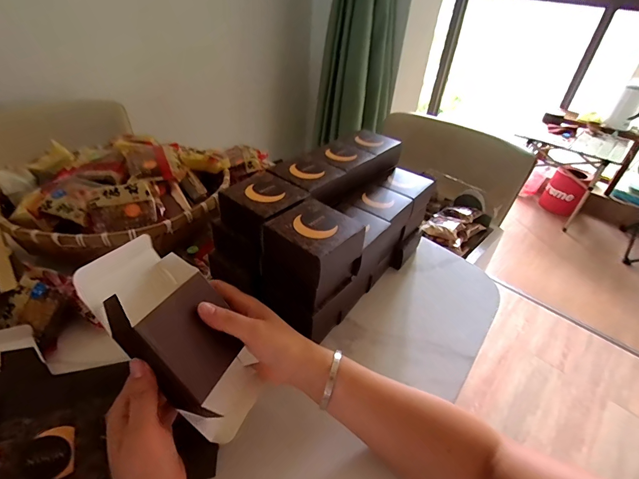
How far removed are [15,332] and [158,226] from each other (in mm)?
208

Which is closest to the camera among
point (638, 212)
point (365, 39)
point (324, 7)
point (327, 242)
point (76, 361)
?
point (327, 242)

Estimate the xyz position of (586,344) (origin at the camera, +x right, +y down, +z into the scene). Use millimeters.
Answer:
(1028, 407, 1360)

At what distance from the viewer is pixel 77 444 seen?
340 millimetres

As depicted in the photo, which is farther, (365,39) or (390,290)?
(365,39)

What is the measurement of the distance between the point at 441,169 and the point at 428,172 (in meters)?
0.04

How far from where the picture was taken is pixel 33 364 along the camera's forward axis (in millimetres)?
404

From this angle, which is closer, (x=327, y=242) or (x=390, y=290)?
(x=327, y=242)

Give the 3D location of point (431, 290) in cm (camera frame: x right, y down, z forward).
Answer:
(18.9, 8.6, 59.3)

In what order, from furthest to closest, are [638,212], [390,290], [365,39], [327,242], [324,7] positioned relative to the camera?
[638,212]
[324,7]
[365,39]
[390,290]
[327,242]

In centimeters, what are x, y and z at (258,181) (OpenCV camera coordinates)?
(-8.1, -7.9, 47.4)

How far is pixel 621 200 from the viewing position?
1915mm

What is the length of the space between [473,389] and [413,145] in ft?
2.81

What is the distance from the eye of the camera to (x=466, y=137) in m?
0.95

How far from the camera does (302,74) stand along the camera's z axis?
1.69 m

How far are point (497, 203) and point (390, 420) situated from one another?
75.3 cm

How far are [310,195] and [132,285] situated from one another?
234mm

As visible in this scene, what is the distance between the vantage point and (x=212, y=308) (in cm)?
31.8

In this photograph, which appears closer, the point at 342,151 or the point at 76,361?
the point at 76,361

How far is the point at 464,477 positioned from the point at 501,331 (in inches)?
48.91

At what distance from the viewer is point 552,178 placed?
6.685 ft

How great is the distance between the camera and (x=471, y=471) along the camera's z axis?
1.103ft

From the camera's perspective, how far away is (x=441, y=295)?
1.920 feet
